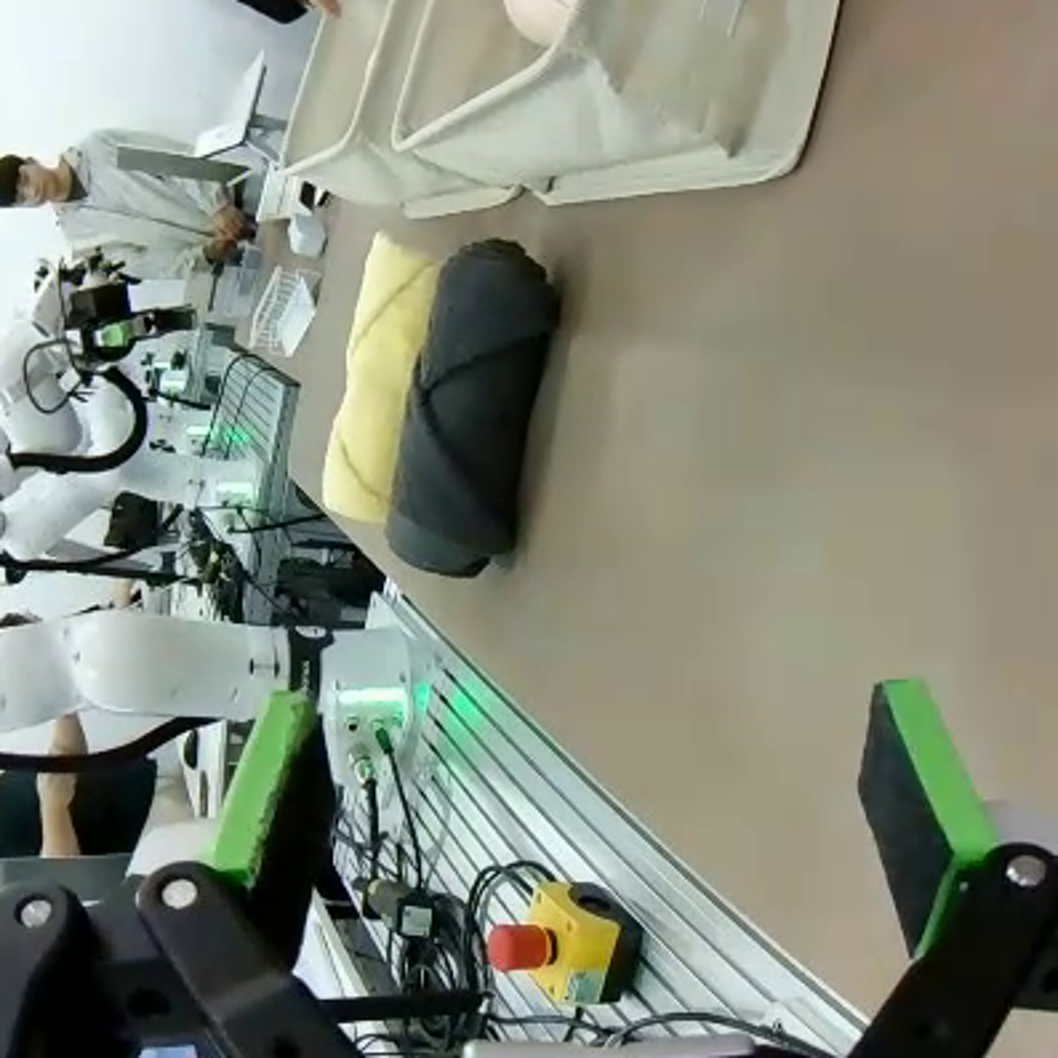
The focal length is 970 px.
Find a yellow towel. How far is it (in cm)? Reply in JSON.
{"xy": [401, 278], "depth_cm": 71.8}
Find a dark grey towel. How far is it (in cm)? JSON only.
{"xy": [494, 310], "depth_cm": 57.2}
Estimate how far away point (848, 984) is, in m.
0.332
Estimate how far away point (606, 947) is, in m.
0.659
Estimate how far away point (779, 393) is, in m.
0.426
